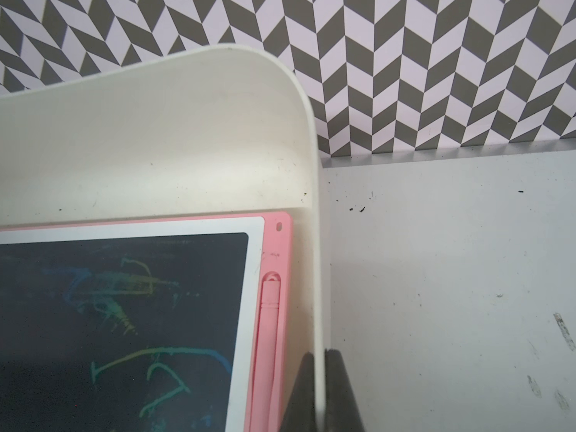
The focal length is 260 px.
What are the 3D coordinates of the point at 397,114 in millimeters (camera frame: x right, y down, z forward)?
(119, -103, 279)

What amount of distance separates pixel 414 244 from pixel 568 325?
0.11 metres

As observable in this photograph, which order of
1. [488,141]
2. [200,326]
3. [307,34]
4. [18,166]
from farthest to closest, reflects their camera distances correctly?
[488,141]
[307,34]
[18,166]
[200,326]

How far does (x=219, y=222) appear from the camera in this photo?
131mm

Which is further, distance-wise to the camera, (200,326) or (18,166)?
(18,166)

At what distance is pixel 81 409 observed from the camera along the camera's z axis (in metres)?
0.12

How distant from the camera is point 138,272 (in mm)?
133

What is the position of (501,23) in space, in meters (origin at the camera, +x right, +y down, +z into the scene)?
(0.180, -0.152, 0.212)

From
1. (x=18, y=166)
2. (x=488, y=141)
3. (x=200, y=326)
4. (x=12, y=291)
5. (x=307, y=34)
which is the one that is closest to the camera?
(x=200, y=326)

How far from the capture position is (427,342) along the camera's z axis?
0.598 ft

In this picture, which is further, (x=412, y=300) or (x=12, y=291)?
(x=412, y=300)

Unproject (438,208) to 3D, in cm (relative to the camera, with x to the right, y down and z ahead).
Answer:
(14.9, -0.7, 25.2)

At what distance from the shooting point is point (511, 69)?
0.24m

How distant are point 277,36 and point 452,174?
221 mm

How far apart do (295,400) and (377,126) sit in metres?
0.28

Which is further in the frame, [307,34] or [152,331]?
[307,34]

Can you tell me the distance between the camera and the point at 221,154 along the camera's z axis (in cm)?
14.6

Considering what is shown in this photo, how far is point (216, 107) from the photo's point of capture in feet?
0.40

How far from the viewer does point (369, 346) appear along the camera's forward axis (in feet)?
0.61

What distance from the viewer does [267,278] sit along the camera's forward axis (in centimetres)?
11.8

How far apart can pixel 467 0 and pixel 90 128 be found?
0.28 meters

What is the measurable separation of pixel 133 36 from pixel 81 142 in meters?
0.16

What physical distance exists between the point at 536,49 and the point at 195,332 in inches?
13.37
